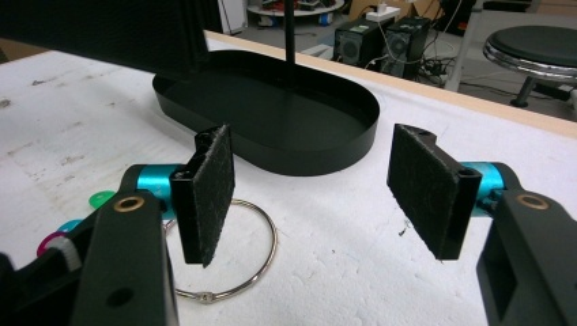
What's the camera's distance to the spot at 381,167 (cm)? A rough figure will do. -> 27 centimeters.
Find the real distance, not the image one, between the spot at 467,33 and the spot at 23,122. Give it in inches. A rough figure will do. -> 68 inches.
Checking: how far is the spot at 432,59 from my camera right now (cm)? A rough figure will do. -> 186 centimeters.
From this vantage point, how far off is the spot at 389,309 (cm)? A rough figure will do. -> 18 centimeters.
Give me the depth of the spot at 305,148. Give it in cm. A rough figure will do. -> 30 centimeters.
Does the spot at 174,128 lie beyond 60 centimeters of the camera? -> No.
